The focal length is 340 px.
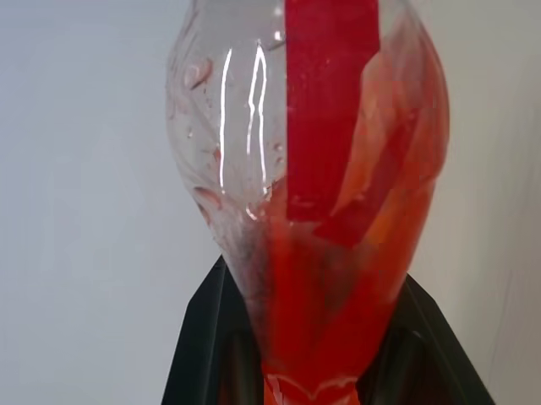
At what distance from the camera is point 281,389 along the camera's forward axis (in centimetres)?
6.7

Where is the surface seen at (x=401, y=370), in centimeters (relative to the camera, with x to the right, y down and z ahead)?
(2.5, 3.2, 6.4)

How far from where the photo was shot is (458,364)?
64mm

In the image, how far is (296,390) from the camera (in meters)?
0.066

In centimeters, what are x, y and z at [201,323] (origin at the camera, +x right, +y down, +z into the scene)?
(-1.3, 2.2, 6.2)

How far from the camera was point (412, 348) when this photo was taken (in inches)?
2.45

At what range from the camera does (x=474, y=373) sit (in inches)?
2.66

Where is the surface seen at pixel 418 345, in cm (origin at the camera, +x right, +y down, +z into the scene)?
(2.8, 2.6, 6.2)

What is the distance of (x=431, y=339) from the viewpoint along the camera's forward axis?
0.201 feet

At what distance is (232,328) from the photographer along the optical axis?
0.061 meters

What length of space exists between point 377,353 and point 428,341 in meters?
0.010

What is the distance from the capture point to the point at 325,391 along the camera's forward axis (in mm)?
67

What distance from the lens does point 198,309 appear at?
0.214 ft
